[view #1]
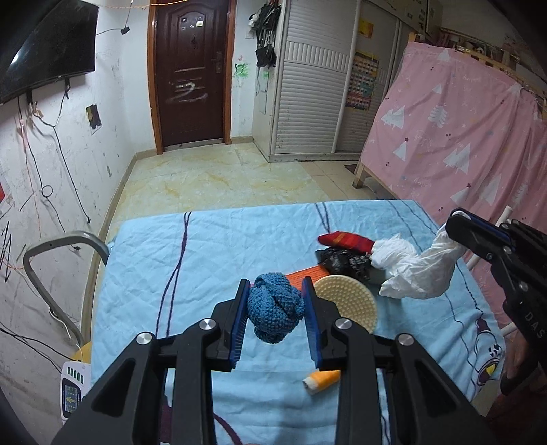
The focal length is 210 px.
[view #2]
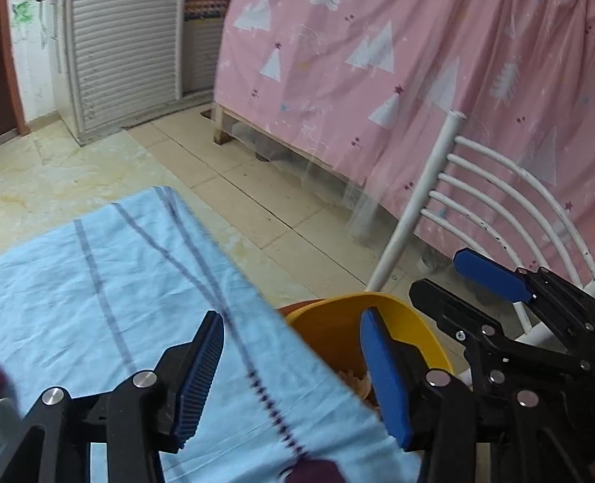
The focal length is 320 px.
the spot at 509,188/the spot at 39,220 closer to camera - the spot at 509,188
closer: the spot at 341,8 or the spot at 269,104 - the spot at 341,8
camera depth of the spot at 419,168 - 4ft
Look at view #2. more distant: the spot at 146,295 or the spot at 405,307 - the spot at 405,307
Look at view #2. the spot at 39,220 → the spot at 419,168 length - 5ft
